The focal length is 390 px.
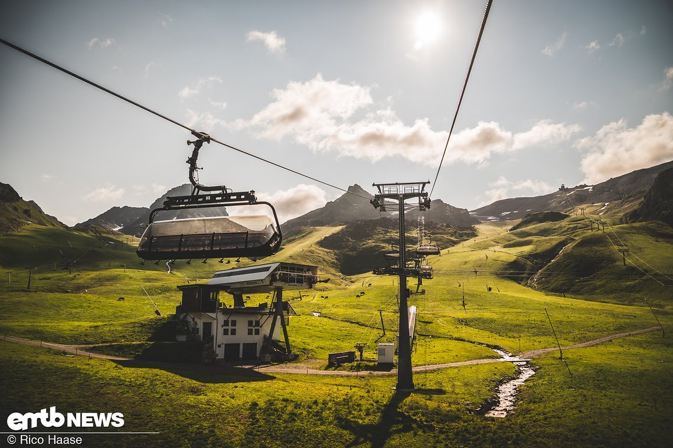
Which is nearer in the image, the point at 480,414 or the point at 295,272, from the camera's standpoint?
the point at 480,414

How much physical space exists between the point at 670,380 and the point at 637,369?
572 centimetres

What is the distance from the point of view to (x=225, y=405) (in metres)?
29.8

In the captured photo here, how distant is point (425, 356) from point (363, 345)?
32.3 ft

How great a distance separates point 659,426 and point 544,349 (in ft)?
138

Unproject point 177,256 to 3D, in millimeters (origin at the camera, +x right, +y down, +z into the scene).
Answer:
(-8465, 1734, 20562)

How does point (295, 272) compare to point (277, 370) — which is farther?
point (295, 272)

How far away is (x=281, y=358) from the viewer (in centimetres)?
5662

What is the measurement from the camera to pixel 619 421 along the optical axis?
28359mm

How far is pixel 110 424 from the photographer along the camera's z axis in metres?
24.4

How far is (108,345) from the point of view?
1908 inches

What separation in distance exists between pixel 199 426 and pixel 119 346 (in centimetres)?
2936

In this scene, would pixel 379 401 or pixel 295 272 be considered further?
pixel 295 272

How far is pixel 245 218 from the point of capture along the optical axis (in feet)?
66.5

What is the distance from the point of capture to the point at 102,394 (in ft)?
94.2

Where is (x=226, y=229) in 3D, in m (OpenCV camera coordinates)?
(-5.84, 0.31, 20.52)

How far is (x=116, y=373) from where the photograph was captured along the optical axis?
3381 centimetres

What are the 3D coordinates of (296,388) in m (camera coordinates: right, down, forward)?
(-3.82, 15.74, 36.94)

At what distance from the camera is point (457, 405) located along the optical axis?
110 feet

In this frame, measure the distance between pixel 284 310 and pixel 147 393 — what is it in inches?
1380

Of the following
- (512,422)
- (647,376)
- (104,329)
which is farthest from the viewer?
(104,329)

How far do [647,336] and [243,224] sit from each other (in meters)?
86.0

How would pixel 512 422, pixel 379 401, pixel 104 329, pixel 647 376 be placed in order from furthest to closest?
pixel 104 329
pixel 647 376
pixel 379 401
pixel 512 422
